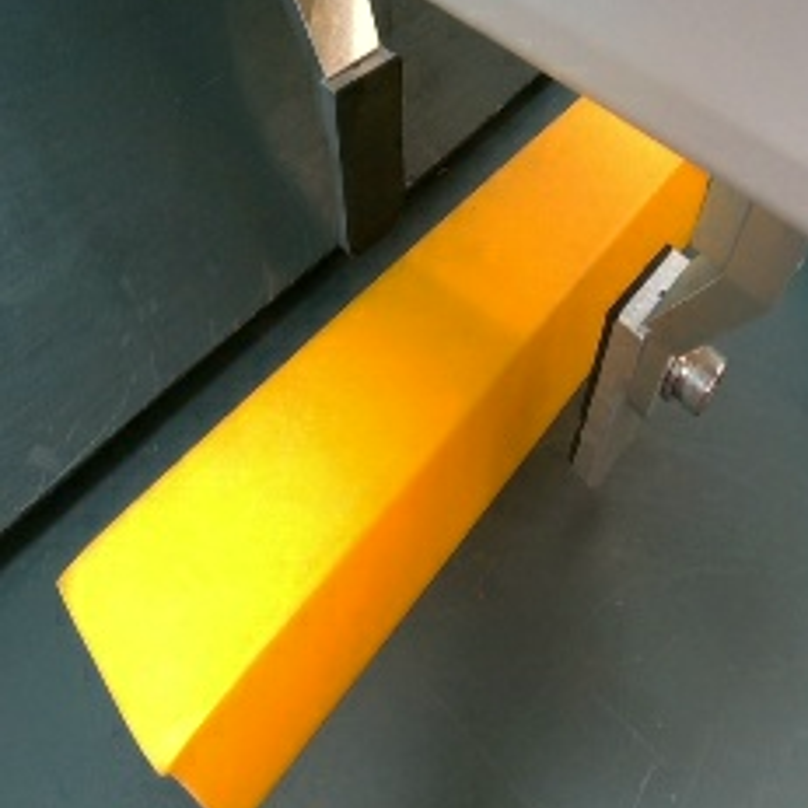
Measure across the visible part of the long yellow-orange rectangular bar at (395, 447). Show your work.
Physical size ≈ 5.4 cm
Edge pixels: (287, 365), (482, 513)
Apparent size = sqrt((482 - 287)^2 + (513 - 365)^2) = 245 px
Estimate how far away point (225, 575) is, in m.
0.10
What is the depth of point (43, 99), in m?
0.14
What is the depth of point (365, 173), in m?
0.14
